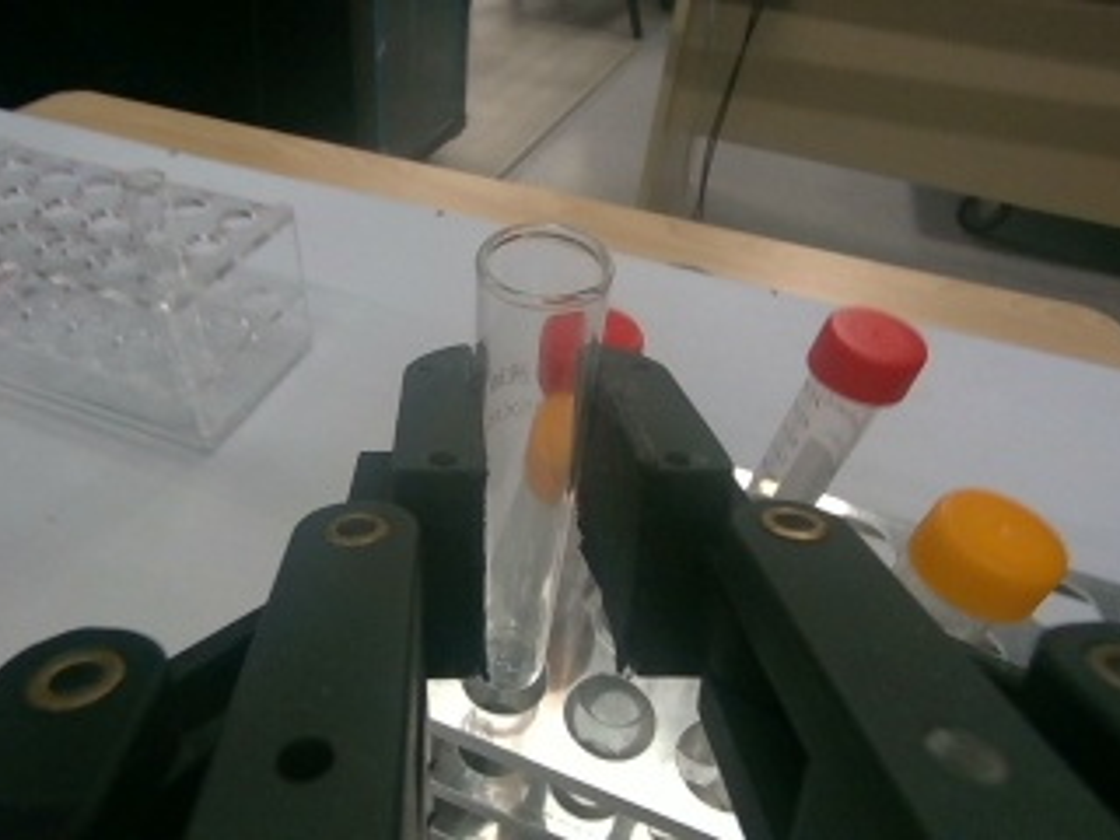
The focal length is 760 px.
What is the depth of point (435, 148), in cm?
202.8
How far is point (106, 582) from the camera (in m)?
0.261
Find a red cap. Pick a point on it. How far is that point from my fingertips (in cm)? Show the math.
Where the fingertips would meet: pixel (535, 464), depth: about 11.2 cm
Red cap: pixel (869, 355), depth: about 15.2 cm
Ahead = object depth - fingertip depth = 15.2 - 11.2 = 4.0 cm
Right of the fingertips: about 7.0 cm
Down from the fingertips: about -1.9 cm
Straight-line distance = sqrt(ahead^2 + right^2 + down^2) = sqrt(4.0^2 + 7.0^2 + (-1.9)^2) = 8.3 cm
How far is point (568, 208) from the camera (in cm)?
52.9
